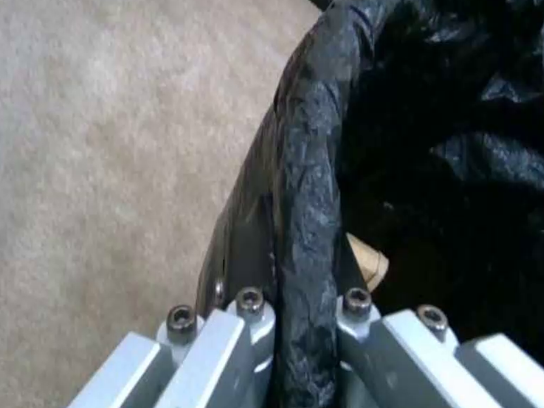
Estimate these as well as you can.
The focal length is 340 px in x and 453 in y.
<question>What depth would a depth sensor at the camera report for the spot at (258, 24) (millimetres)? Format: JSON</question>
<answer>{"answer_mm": 918}</answer>
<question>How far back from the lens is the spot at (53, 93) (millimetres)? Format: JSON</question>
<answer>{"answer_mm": 476}</answer>
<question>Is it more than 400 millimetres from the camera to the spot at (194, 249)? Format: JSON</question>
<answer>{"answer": true}</answer>
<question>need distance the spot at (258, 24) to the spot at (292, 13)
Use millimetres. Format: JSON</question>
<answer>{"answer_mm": 198}</answer>
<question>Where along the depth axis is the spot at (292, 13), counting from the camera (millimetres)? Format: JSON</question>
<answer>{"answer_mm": 1070}</answer>
